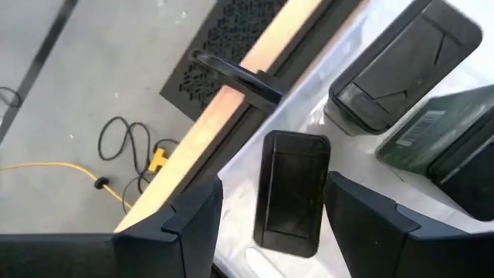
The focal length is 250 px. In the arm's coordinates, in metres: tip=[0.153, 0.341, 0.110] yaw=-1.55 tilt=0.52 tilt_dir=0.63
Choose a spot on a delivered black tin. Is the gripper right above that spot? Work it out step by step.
Delivered black tin: pixel (293, 208)
Spot straight below the gripper: (274, 184)
Error right in the image ≈ 0.008 m
Error up in the image ≈ -0.010 m
Image right, in the arm's axes = (cos(yaw), sin(yaw)) = (cos(-1.55), sin(-1.55)) = (0.021, -1.000)
Image up, in the arm's axes = (-sin(yaw), cos(yaw)) = (1.000, 0.021)
Move = error right · image right + error up · image up = 0.008 · (0.021, -1.000) + (-0.010) · (1.000, 0.021) = (-0.010, -0.008) m
Goal = tip + move = (0.153, 0.341) + (-0.010, -0.008) = (0.143, 0.333) m
Distance to move = √((-0.010)² + (-0.008)²) = 0.013 m
Lined up (within 0.02 m)? 0.013 < 0.02, so yes
